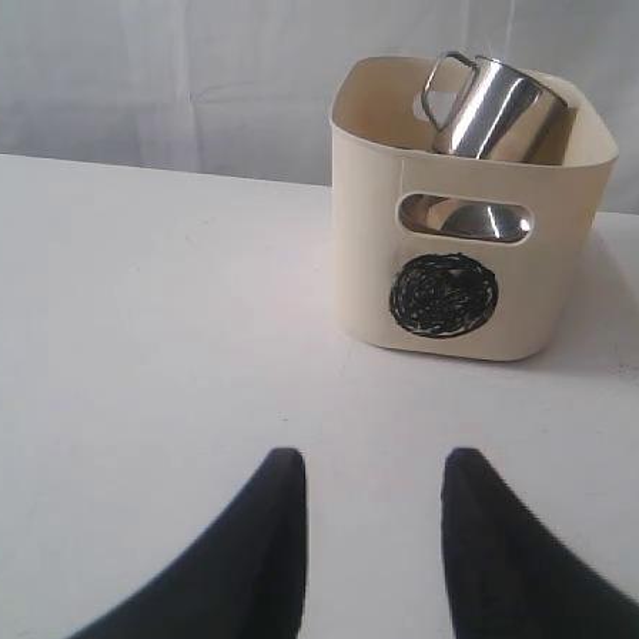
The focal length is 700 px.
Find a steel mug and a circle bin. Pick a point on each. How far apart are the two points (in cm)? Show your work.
Steel mug: at (502, 113), depth ≈ 52.8 cm
Circle bin: at (420, 291), depth ≈ 43.8 cm
Gap in the image plane ≈ 15.2 cm
Depth gap = 52.8 - 43.8 = 9.0 cm
Distance = √(gap in the image plane² + depth gap²) = √(15.2² + 9.0²) = 17.7 cm
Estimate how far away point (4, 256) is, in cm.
54.4
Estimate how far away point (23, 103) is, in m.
0.750
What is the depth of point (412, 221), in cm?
41.6
